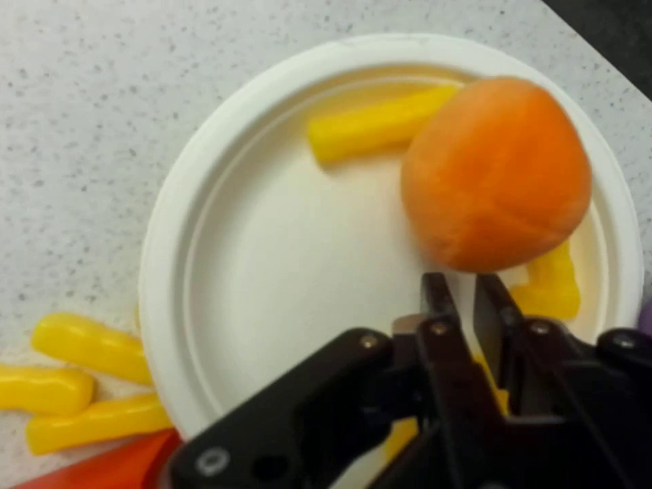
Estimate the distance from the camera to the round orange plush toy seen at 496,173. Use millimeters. 125 mm
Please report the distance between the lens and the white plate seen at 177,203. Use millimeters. 160 mm
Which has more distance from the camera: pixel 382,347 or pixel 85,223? pixel 85,223
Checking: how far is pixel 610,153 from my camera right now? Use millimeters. 171 mm
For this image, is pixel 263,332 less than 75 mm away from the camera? no
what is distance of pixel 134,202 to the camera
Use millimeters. 172 mm
